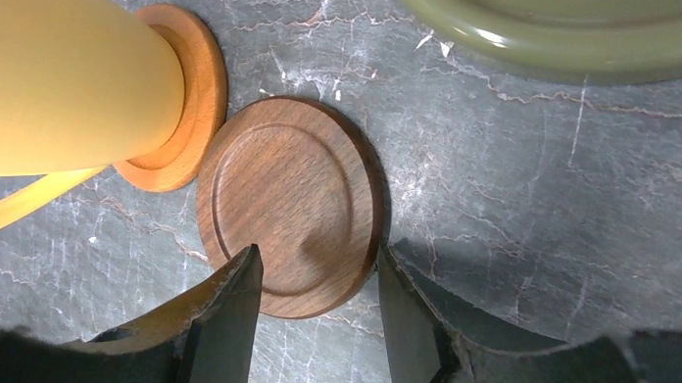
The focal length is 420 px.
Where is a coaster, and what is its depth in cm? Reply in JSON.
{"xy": [292, 173], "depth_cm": 16.7}
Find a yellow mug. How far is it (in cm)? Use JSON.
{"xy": [49, 92], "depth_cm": 13.5}
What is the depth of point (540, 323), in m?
0.13
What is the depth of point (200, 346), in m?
0.07
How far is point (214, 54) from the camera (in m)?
0.18
